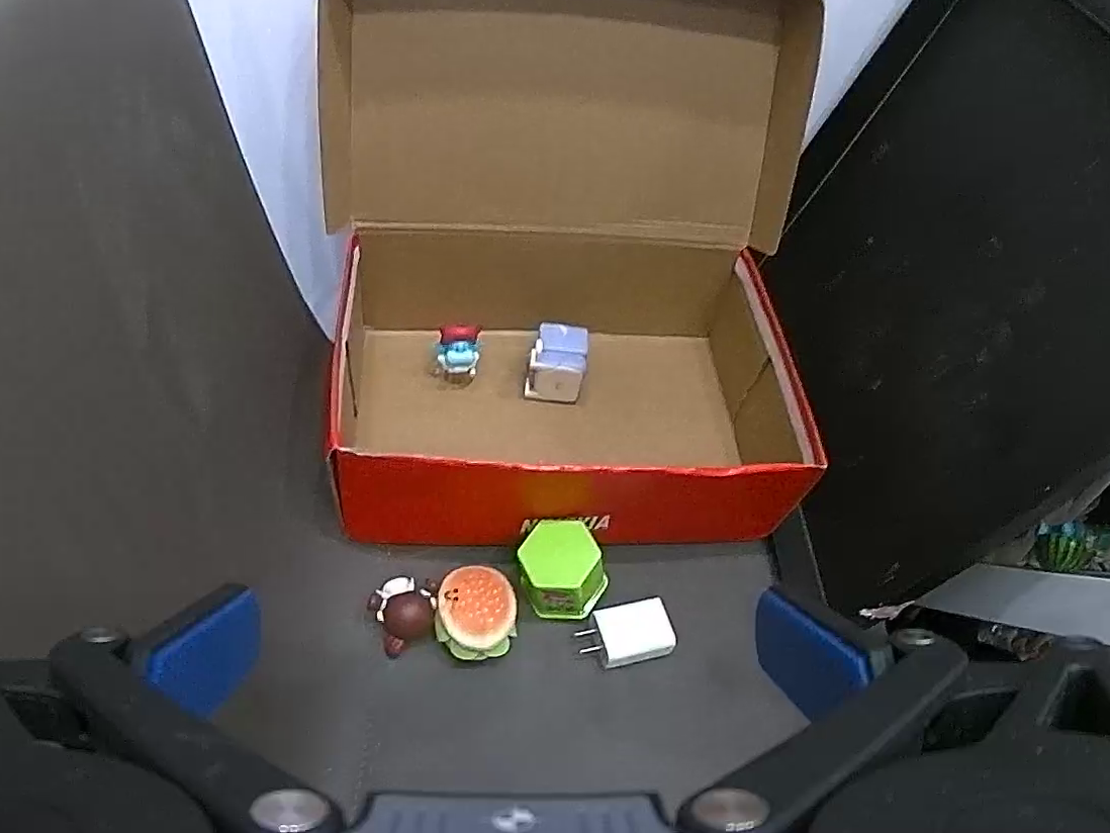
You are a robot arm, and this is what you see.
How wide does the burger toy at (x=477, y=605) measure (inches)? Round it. 2 inches
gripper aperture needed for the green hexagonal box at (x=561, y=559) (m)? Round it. 0.06 meters
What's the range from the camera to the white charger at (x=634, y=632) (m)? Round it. 0.42 meters
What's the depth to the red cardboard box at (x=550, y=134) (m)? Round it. 0.45 meters
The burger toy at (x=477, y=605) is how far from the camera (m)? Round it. 0.41 meters
